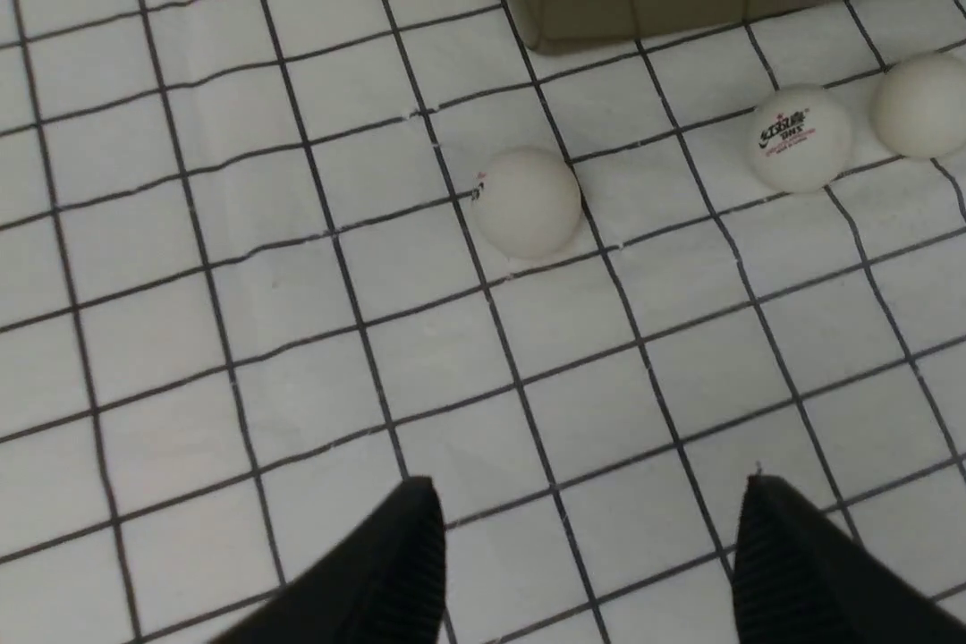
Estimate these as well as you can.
gripper aperture needed for the plain ball at (526, 195) in mm? -> roughly 38 millimetres
Tell me the distance from the viewpoint to the box at (602, 28). (in mm) -> About 324 millimetres.
